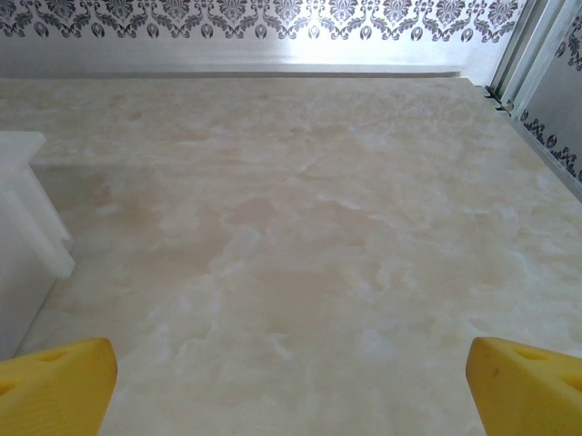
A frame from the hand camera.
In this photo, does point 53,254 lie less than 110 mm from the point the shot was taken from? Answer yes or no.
no
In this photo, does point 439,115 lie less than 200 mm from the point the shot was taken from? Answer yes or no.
no
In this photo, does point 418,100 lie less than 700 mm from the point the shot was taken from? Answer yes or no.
yes
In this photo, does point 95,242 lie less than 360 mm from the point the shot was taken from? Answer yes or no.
yes
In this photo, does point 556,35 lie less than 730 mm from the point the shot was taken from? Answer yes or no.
yes
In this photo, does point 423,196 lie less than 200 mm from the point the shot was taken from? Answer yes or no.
no
